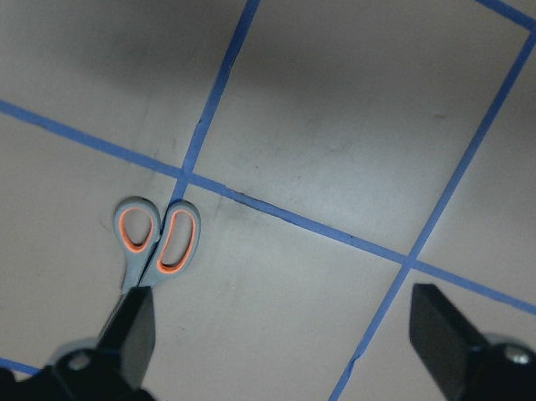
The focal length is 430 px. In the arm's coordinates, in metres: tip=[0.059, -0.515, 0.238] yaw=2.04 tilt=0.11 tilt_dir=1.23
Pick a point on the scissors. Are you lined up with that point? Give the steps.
Scissors: pixel (147, 269)
Where the gripper would land: (250, 154)
Gap right in the picture ≈ -0.103 m
Gap up in the picture ≈ -0.113 m
Picture right, in the arm's axes = (cos(yaw), sin(yaw)) = (cos(2.04), sin(2.04)) = (-0.452, 0.892)
Picture up, in the arm's axes = (-sin(yaw), cos(yaw)) = (-0.892, -0.452)
Move = gap right × picture right + gap up × picture up = -0.103 × (-0.452, 0.892) + (-0.113) × (-0.892, -0.452) = (0.147, -0.041) m
New position = tip + move = (0.059, -0.515) + (0.147, -0.041) = (0.206, -0.556) m
Distance to move = √(0.147² + (-0.041)²) = 0.153 m
Lined up (within 0.02 m)? 0.153 ≥ 0.02, so no
